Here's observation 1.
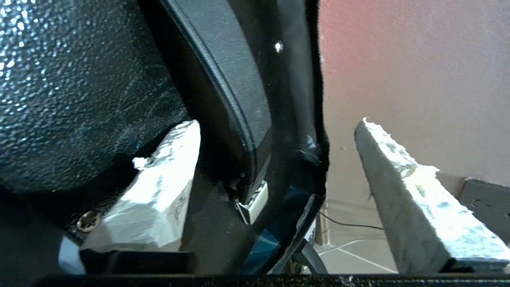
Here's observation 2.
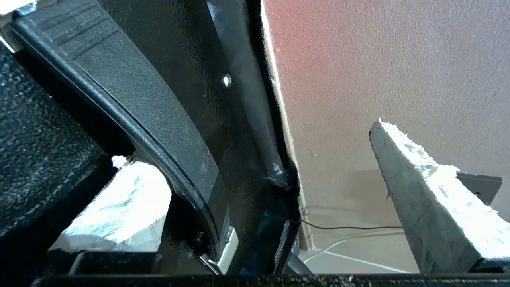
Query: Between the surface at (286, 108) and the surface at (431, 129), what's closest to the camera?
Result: The surface at (431, 129) is closer.
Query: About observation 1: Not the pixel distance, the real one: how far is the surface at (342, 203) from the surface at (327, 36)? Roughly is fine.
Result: approx 0.41 metres
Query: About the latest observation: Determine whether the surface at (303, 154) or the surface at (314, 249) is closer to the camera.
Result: The surface at (303, 154), I think.
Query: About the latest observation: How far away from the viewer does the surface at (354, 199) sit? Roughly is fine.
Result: I'd estimate 0.62 metres.
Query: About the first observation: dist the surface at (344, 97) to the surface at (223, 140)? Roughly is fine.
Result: ~0.37 metres
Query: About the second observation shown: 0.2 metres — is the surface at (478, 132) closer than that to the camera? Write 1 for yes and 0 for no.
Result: 0
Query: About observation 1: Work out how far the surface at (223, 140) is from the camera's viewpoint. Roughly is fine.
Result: Approximately 0.14 metres.
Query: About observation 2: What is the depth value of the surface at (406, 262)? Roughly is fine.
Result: Close to 0.66 metres.
